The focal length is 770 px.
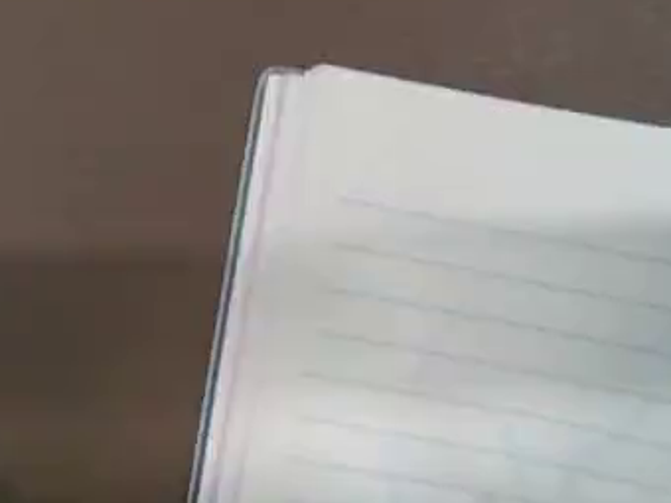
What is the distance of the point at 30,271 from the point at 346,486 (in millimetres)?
70

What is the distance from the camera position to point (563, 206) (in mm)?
136

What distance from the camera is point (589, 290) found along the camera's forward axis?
0.137 metres

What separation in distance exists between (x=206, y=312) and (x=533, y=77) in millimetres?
73

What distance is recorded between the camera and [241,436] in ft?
0.449

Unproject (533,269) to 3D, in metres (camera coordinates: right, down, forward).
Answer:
(0.035, 0.003, 0.136)

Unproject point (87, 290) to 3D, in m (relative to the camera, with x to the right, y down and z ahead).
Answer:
(-0.046, 0.007, 0.139)

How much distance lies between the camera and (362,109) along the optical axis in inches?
5.34

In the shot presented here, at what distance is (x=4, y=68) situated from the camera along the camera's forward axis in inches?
5.40

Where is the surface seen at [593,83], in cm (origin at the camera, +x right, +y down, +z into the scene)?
(4.6, -3.0, 14.1)

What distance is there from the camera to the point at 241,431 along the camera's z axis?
5.39 inches

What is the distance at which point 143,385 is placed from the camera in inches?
5.49

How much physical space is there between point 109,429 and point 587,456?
0.285 feet

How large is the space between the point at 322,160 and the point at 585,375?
60 mm

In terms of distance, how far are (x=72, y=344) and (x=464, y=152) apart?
7.9cm

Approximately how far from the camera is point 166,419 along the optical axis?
140 millimetres

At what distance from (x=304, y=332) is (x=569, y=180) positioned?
0.175 feet

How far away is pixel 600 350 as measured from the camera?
0.450ft
